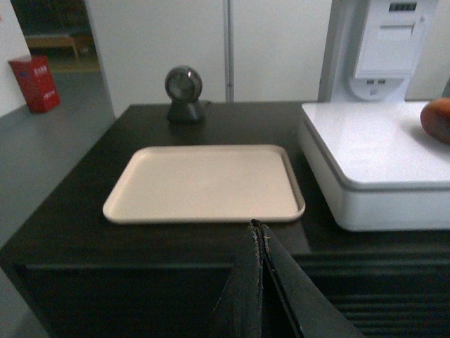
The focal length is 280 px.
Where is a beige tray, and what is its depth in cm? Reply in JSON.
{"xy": [193, 183], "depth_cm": 49.2}
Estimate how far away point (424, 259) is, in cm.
35.7
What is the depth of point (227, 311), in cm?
6.4
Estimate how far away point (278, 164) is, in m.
0.533
